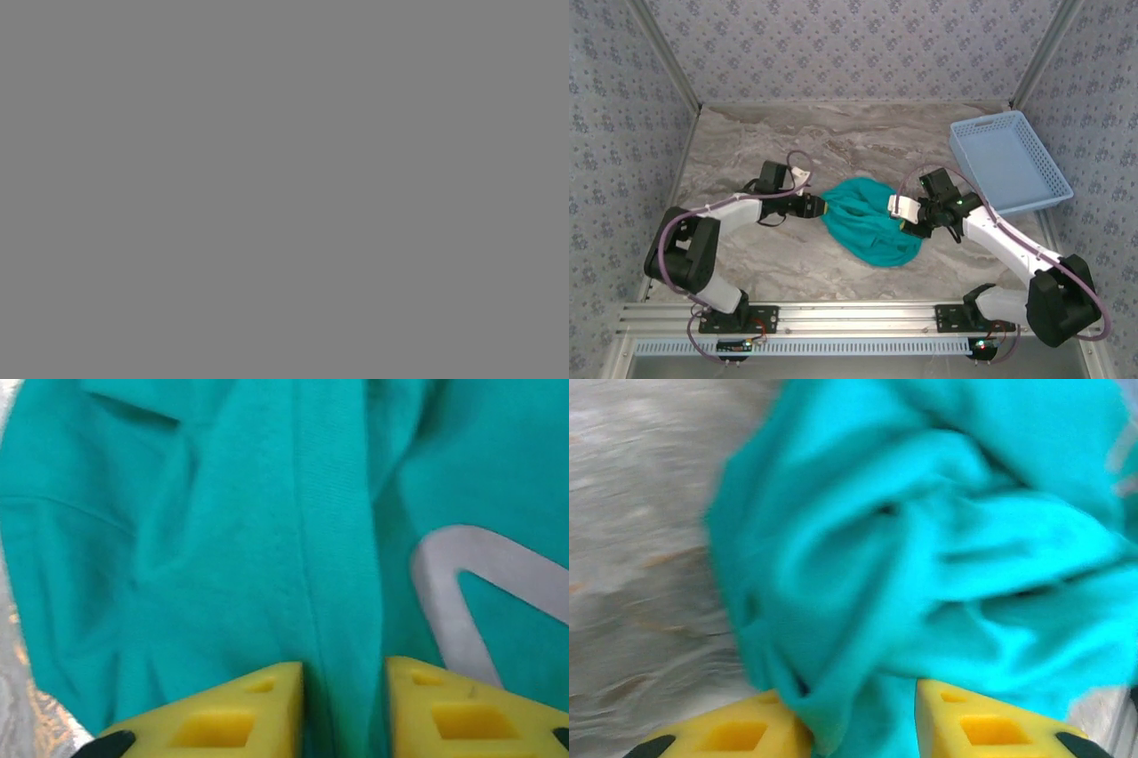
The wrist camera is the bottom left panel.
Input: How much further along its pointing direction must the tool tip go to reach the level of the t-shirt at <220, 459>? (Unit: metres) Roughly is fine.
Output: 0.02 m
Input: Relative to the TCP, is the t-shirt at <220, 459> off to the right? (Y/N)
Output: N
